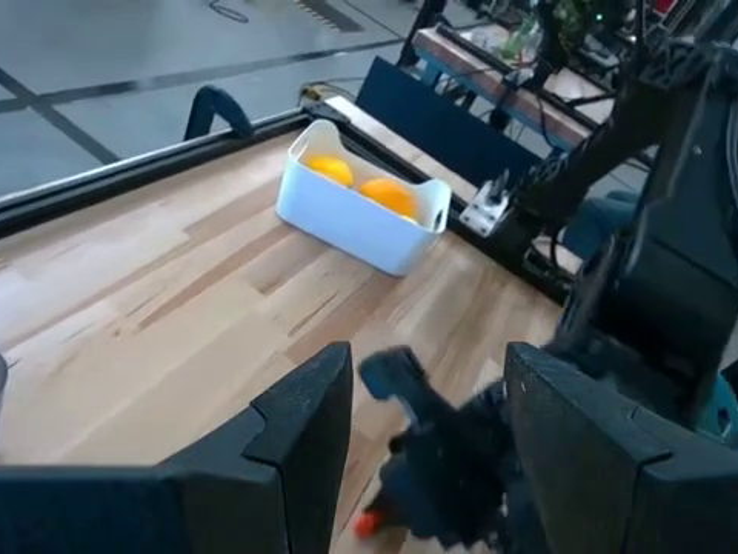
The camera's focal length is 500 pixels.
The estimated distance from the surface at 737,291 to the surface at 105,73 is 258 centimeters.
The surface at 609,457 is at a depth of 6 centimeters.
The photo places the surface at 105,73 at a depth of 225 centimeters.
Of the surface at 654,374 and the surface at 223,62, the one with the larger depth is the surface at 223,62.
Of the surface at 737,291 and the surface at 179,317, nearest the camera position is the surface at 737,291.
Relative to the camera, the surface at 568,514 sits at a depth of 8 centimeters.
